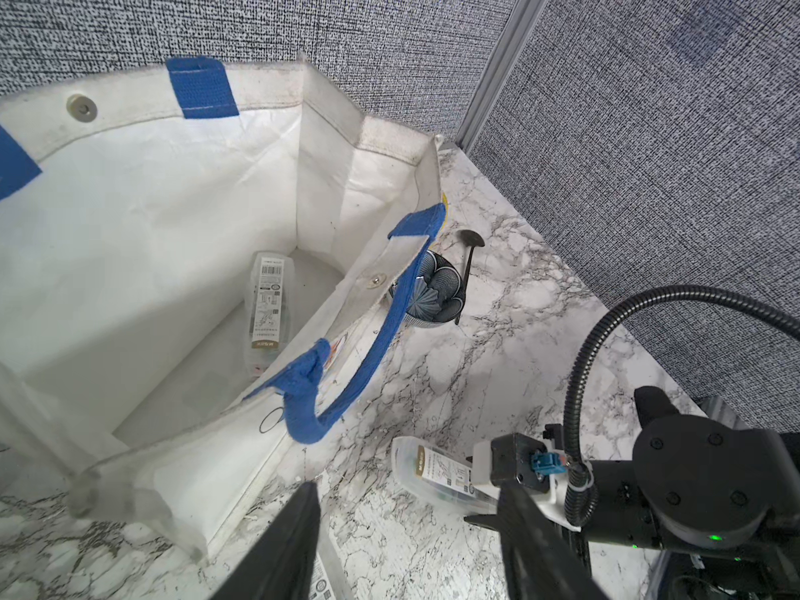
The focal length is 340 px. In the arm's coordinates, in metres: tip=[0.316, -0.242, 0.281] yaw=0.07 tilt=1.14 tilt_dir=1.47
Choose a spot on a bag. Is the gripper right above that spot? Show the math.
Bag: pixel (104, 192)
Going straight down, the gripper lands at: (299, 546)
Error right in the picture ~ -0.183 m
Error up in the picture ~ 0.183 m
Picture right, in the arm's axes = (cos(yaw), sin(yaw)) = (cos(0.07), sin(0.07)) = (0.998, 0.070)
Picture up, in the arm's axes = (-sin(yaw), cos(yaw)) = (-0.070, 0.998)
Move = error right * picture right + error up * picture up = -0.183 * (0.998, 0.070) + 0.183 * (-0.070, 0.998) = (-0.195, 0.170) m
New position = tip + move = (0.316, -0.242) + (-0.195, 0.170) = (0.121, -0.072) m
Distance to move = sqrt((-0.195)**2 + 0.170**2) = 0.259 m
Lined up (within 0.02 m)? 0.259 >= 0.02, so no
